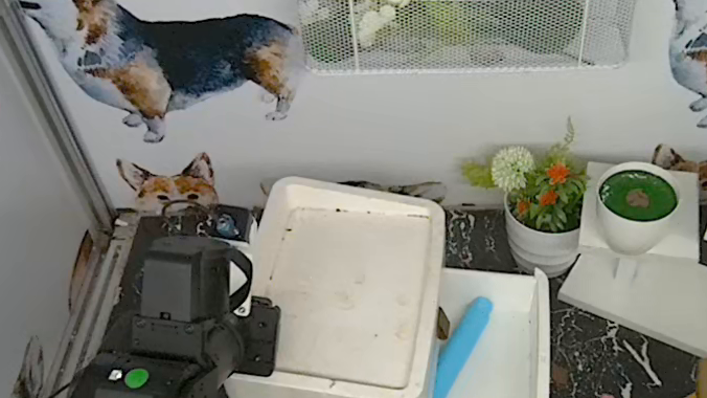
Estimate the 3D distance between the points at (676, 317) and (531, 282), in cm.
23.4
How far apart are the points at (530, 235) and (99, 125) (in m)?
0.644
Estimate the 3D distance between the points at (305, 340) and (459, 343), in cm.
22.3
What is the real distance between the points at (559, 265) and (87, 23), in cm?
71.1
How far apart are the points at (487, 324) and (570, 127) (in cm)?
30.7
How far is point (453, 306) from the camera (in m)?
1.002
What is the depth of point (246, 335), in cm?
68.0
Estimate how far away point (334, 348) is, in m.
0.784
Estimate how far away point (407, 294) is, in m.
0.823
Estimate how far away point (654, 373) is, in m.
1.047
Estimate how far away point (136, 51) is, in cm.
104.7
